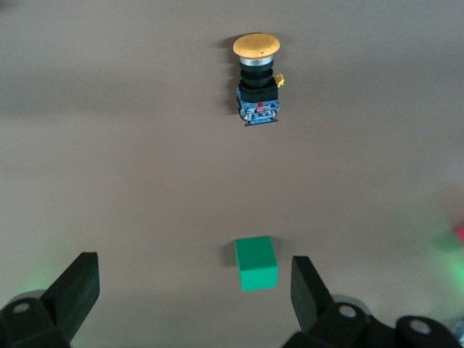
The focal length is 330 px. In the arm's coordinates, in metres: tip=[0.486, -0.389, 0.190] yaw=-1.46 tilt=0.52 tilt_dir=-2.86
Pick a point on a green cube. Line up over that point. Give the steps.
Green cube: pixel (256, 257)
Where the gripper would land: (184, 102)
Offset right in the image ≈ 0.078 m
Offset up in the image ≈ -0.221 m
Image right, in the arm's axes = (cos(yaw), sin(yaw)) = (cos(-1.46), sin(-1.46)) = (0.111, -0.994)
Image up, in the arm's axes = (-sin(yaw), cos(yaw)) = (0.994, 0.111)
Move = offset right × image right + offset up × image up = 0.078 × (0.111, -0.994) + (-0.221) × (0.994, 0.111) = (-0.211, -0.102) m
New position = tip + move = (0.486, -0.389) + (-0.211, -0.102) = (0.275, -0.491) m
Length of the move = √((-0.211)² + (-0.102)²) = 0.234 m
Already lined up (within 0.02 m)? 0.234 ≥ 0.02, so no
